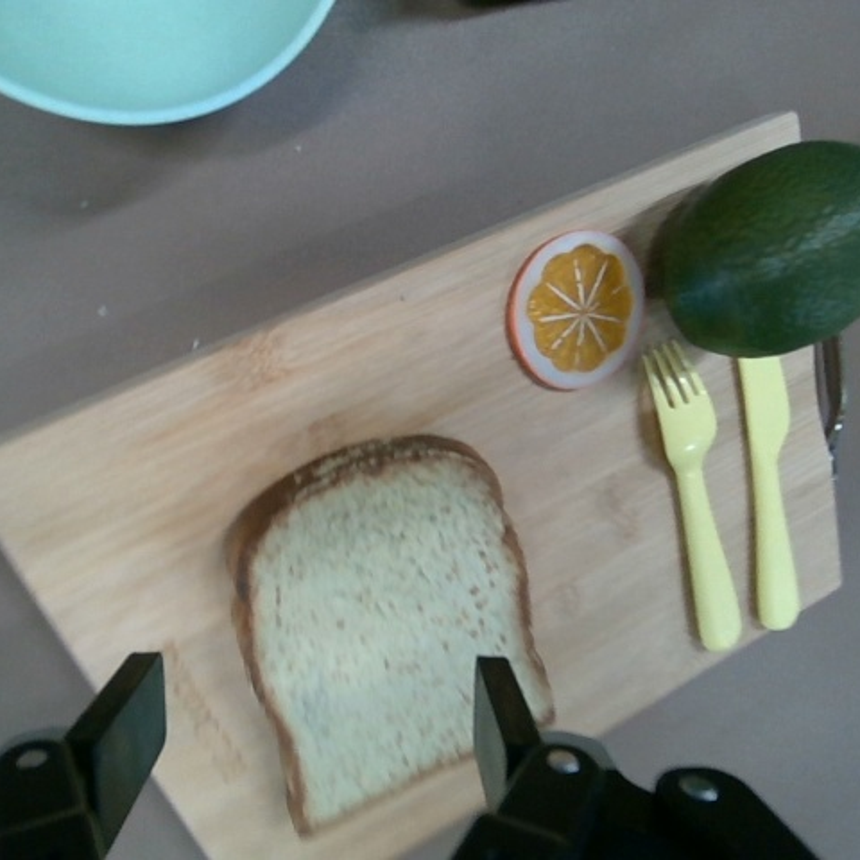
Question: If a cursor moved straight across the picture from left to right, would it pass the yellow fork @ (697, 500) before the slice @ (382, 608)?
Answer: no

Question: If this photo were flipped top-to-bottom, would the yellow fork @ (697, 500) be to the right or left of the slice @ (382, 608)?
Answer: right

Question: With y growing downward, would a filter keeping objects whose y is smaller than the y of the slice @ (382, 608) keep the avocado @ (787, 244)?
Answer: yes

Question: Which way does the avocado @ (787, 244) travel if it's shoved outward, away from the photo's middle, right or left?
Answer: right

